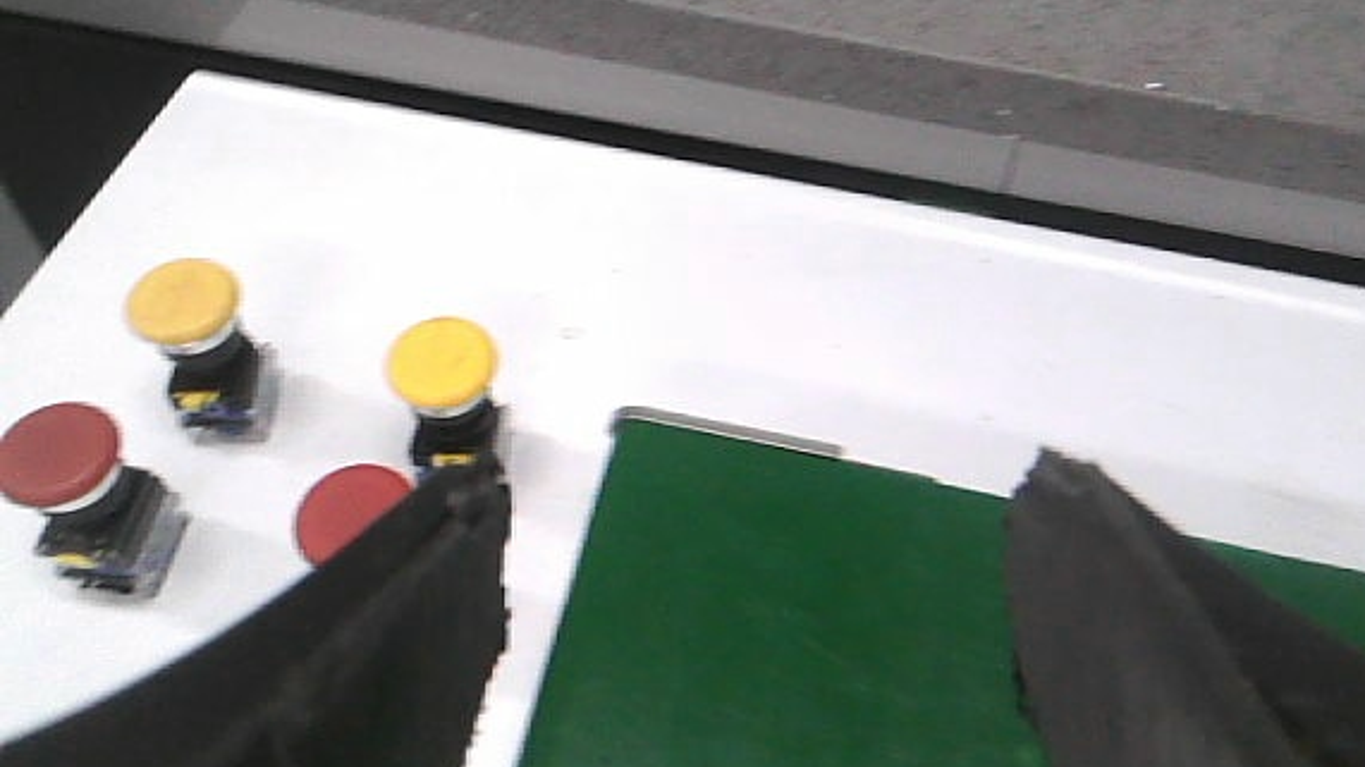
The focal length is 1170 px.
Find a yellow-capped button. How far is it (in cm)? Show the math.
Pixel: (182, 302)
Endpoints: (127, 302), (237, 302)
Size in pixels = 237 - 127 = 110 px
Actual size ≈ 3.7 cm
Distance = focal length × actual size / size in pixels = 1170 × 3.7 / 110 = 39.4 cm
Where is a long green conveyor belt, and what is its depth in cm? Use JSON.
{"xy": [782, 684], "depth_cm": 34.8}
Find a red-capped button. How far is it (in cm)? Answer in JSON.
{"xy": [60, 450], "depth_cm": 37.3}
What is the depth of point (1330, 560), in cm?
46.1
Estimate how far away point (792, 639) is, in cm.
35.8
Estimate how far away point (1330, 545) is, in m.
0.465
